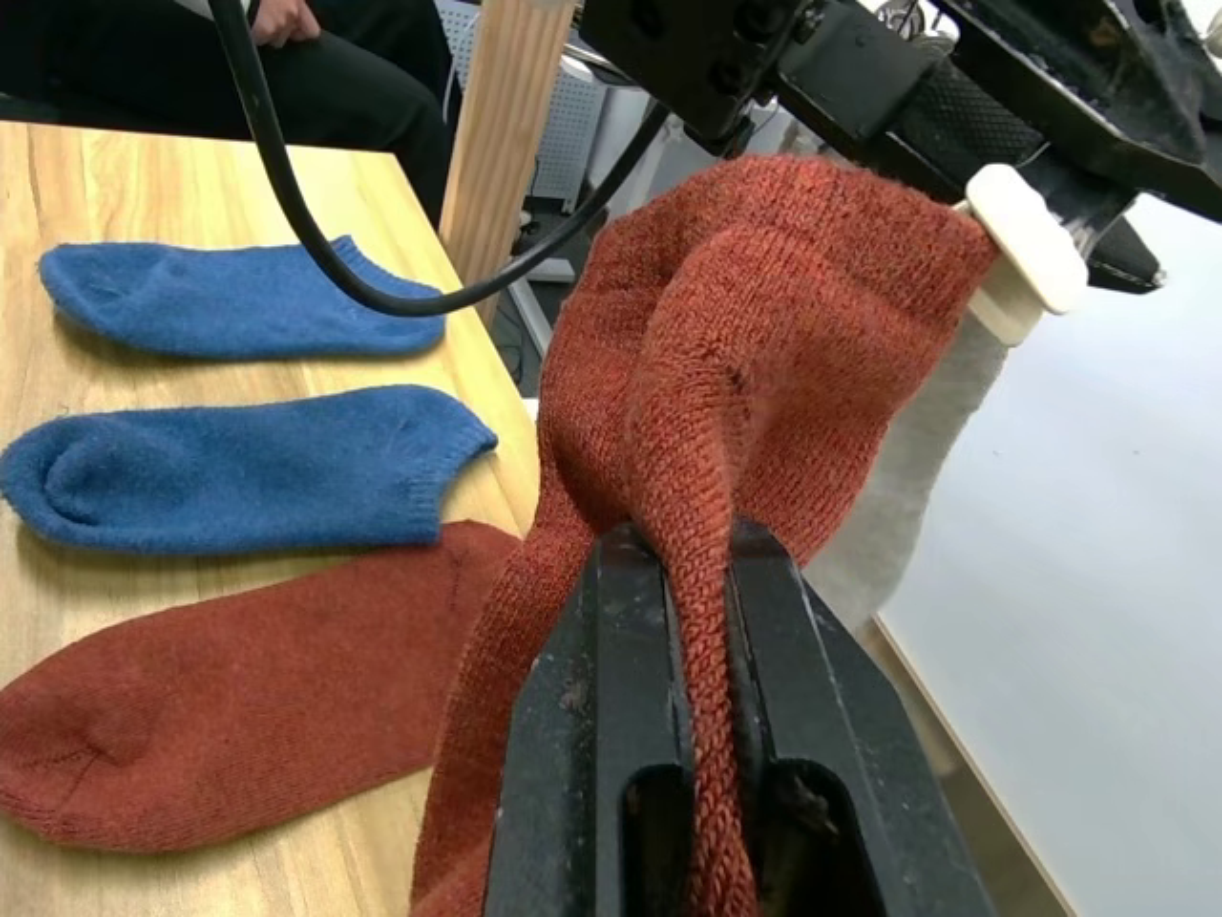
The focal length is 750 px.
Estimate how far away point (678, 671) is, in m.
0.07
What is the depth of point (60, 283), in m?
0.34
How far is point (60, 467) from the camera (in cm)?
27.3
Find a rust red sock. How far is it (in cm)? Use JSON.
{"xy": [222, 717], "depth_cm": 24.6}
